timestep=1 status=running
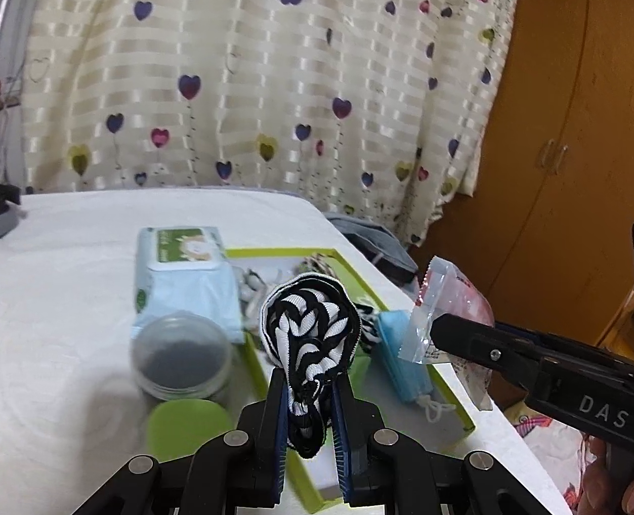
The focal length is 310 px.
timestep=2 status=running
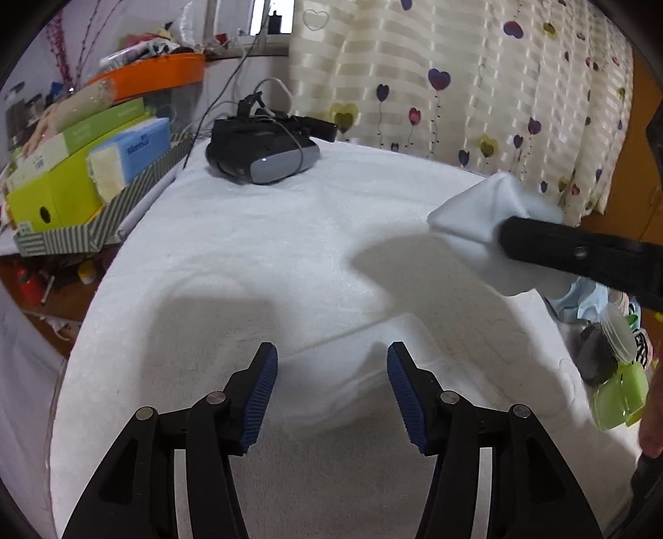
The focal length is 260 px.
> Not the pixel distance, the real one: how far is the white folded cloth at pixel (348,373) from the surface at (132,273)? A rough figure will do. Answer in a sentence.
It comes to 18 centimeters.
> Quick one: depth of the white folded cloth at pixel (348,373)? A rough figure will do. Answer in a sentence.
The depth is 14 centimeters.
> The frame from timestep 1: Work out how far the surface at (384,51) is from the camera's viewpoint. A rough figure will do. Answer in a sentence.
The camera is 75 centimeters from the surface at (384,51).
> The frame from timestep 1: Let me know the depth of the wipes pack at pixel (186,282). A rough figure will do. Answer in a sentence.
The camera is 24 centimeters from the wipes pack at pixel (186,282).
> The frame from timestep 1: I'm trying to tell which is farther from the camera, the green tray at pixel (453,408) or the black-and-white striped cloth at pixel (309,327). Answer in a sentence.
The green tray is the more distant one.
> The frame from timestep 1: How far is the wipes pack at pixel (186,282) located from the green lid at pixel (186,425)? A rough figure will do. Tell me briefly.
12 centimeters or so.
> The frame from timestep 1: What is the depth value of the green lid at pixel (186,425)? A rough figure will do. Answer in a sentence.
It's roughly 14 centimeters from the lens.
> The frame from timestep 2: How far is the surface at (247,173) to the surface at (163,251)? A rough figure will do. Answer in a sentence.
It's about 13 centimeters.
